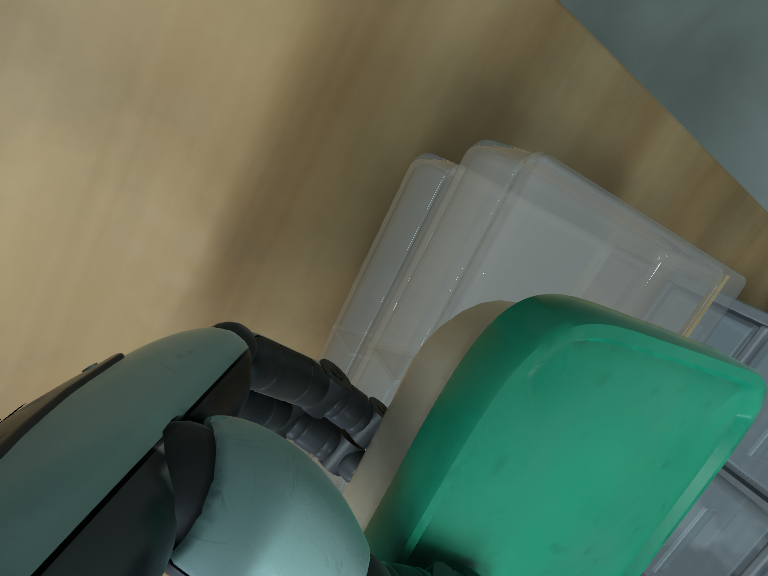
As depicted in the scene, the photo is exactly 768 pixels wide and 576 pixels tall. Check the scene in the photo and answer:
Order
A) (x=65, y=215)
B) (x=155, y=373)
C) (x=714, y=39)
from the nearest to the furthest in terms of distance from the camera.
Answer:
(x=155, y=373), (x=65, y=215), (x=714, y=39)

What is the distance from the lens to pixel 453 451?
0.096 meters

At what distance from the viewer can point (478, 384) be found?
3.77 inches

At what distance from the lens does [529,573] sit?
0.462 ft

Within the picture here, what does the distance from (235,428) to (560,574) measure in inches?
5.04

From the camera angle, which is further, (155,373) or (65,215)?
(65,215)

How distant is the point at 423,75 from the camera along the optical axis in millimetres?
235

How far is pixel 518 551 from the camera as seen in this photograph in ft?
0.432

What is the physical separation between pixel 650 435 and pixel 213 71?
0.208m

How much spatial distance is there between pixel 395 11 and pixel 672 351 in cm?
18.6

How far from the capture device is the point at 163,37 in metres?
0.189

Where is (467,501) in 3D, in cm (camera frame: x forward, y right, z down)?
(11.0, 1.9, 4.9)

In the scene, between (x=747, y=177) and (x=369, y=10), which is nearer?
(x=369, y=10)

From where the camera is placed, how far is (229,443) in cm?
7.4

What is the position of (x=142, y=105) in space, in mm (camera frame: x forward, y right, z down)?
(196, -99, -75)

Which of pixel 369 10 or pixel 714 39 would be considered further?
pixel 714 39

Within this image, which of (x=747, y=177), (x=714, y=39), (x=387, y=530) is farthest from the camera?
(x=714, y=39)

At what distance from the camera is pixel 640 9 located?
71.4cm

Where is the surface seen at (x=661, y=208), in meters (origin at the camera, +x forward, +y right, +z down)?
(0.341, 0.198, -0.057)

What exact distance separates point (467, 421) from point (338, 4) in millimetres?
190

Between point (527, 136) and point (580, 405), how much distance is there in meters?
0.199

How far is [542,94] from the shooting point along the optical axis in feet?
0.868

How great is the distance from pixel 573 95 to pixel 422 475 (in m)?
0.248
